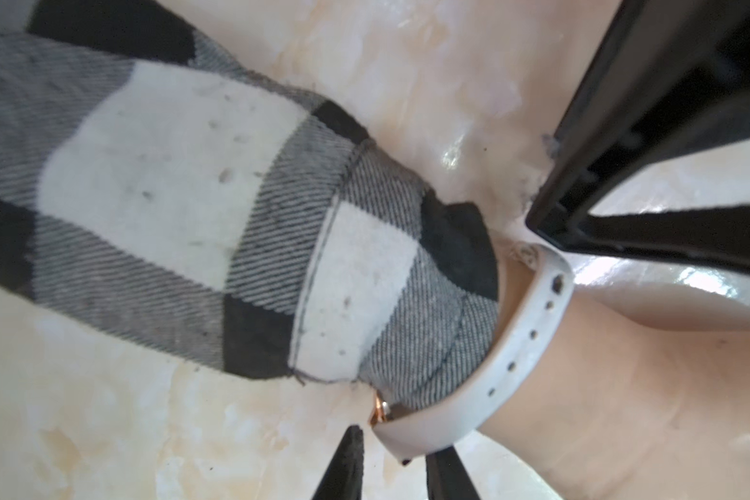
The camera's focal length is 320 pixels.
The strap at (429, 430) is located 0.03 meters from the end effector's fingertips.
